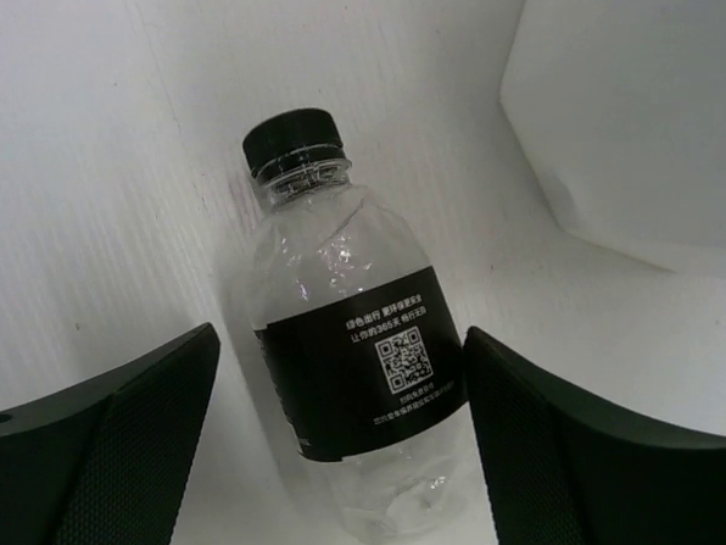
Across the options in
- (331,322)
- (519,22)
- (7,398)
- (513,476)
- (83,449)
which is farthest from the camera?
(519,22)

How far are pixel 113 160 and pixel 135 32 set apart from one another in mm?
48

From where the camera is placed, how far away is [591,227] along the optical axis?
7.29 inches

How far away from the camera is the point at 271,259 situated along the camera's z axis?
147mm

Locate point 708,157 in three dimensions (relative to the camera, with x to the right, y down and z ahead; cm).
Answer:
(8.3, -2.7, 11.5)

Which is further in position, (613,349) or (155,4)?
(613,349)

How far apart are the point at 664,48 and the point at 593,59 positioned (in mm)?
26

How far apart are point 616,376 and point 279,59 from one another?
0.192 m

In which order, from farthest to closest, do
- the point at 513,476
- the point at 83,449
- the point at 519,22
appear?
the point at 519,22
the point at 513,476
the point at 83,449

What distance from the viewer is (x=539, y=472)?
0.088 meters

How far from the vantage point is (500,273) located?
7.78 inches

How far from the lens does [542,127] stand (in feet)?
0.582

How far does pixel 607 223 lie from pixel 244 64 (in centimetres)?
14.7

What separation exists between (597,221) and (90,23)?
0.654 ft

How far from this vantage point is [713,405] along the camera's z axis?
0.214 meters

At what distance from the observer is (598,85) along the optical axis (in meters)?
0.136

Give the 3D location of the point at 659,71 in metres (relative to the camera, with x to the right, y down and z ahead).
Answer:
(0.070, -0.047, 0.113)

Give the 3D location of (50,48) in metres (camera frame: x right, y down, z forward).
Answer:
(-0.112, -0.080, 0.170)

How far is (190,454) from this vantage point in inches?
5.15

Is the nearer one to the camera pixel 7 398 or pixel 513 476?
pixel 513 476

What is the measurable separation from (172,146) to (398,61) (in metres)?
0.094

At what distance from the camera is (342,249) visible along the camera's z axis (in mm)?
140
